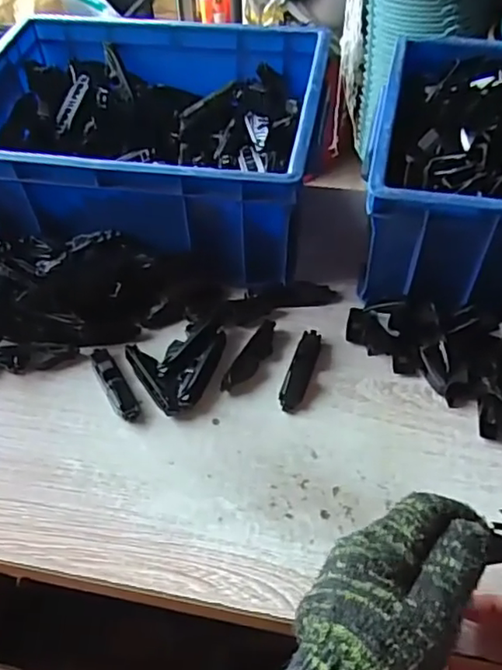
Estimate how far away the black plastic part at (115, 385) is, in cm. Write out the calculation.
Edges: (95, 349), (135, 421)
Real span ≈ 7.0 cm
Span in the image = √((135 − 95)² + (421 − 349)²) = 82 px
Focal length ≈ 590 px
Depth = focal length × real span / span in the image = 590 × 7.0 / 82 = 50.4 cm
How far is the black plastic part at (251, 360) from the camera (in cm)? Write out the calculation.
Edges: (275, 323), (222, 390)
Real span ≈ 7.3 cm
Span in the image = √((275 − 222)² + (390 − 323)²) = 85 px
Depth = focal length × real span / span in the image = 590 × 7.3 / 85 = 50.7 cm
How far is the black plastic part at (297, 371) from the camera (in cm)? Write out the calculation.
Edges: (316, 330), (285, 412)
Real span ≈ 7.4 cm
Span in the image = √((316 − 285)² + (412 − 330)²) = 88 px
Depth = focal length × real span / span in the image = 590 × 7.4 / 88 = 49.6 cm
